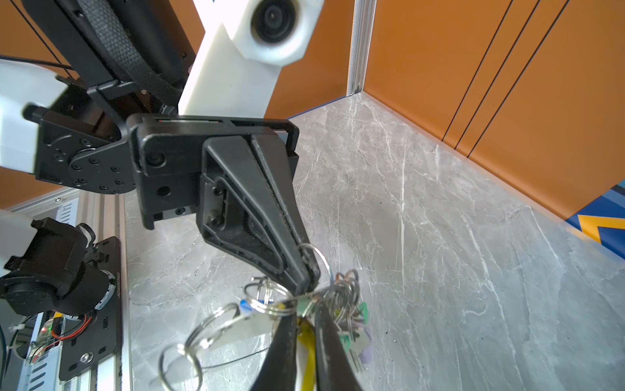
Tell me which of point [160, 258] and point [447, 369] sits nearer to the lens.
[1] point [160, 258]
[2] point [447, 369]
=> 2
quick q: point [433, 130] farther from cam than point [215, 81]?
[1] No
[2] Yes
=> 2
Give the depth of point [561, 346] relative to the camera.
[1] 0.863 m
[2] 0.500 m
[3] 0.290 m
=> 3
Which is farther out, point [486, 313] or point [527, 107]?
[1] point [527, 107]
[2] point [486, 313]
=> 1
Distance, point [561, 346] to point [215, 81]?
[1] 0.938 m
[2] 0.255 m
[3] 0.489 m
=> 3
